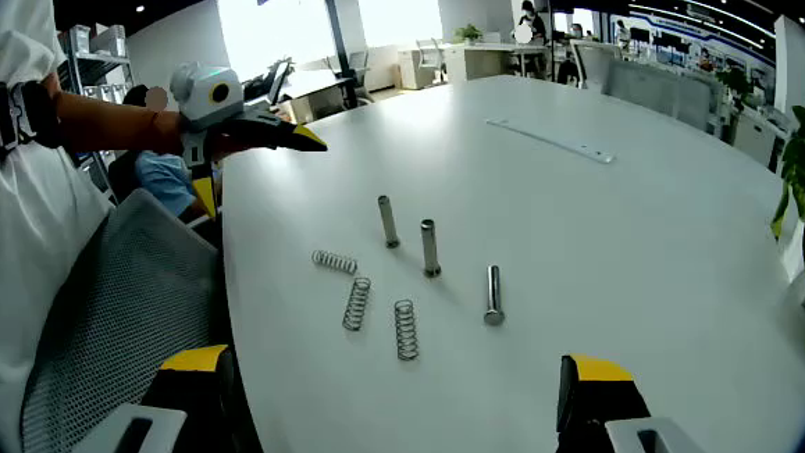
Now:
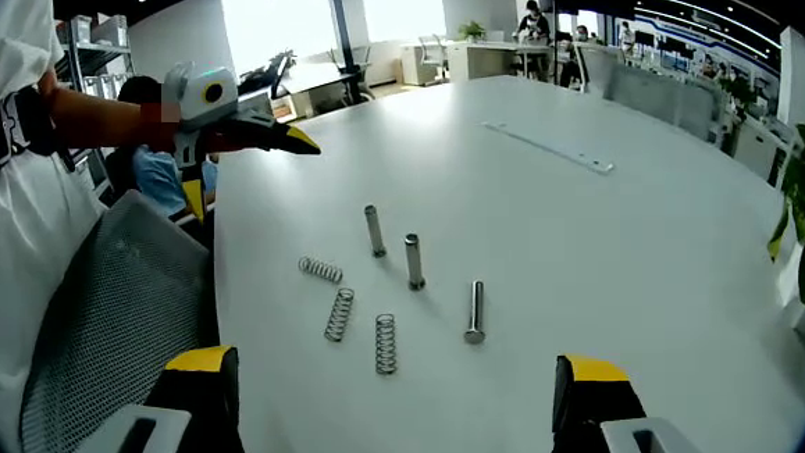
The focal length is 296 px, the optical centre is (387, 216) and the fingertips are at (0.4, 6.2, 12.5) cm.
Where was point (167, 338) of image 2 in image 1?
[178, 335]
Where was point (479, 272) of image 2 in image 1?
[493, 257]
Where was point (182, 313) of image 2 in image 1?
[193, 310]
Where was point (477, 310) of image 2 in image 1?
[494, 293]
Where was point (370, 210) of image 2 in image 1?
[383, 200]
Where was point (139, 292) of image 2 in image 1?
[148, 289]
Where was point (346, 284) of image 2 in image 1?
[362, 274]
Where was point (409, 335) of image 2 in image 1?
[427, 321]
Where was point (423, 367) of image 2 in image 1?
[443, 351]
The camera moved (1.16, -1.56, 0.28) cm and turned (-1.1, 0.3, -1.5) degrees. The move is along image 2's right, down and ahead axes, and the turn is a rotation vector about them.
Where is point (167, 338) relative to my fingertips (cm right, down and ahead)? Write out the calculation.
Same point in image 1: (178, 335)
Lens distortion: too large to triangulate
Depth ≈ 20.8 cm
Right of the camera ≈ -21.2 cm
Down from the camera ≈ 11.7 cm
From the fingertips = (right, down, depth) - fingertips = (-21.2, 11.7, 20.8) - (0.4, 6.2, 12.5) = (-21.6, 5.5, 8.3) cm
Between the fingers? no
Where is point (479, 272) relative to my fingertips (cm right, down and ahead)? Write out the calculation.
Same point in image 1: (493, 257)
Lens distortion: small
With the camera's turn undone = (493, 257) rotated by (1.1, -0.3, 1.5) degrees = (490, 254)
Parallax in y = 254 - 272 = -18 px
Pixels from centre = 254 - 216 = 38 px
Depth = (focal length · move down - pixels from centre · move ahead) / parallax = (296 · (-1.56) - 38 · 0.28) / (-18) = (-461.76 - 10.64) / (-18) = -472.4 / (-18) = 26.2 cm
Right of the camera ≈ 8.6 cm
Down from the camera ≈ 5.2 cm
From the fingertips = (right, down, depth) - fingertips = (8.6, 5.2, 26.2) - (0.4, 6.2, 12.5) = (8.2, -1.0, 13.7) cm
Between the fingers? no
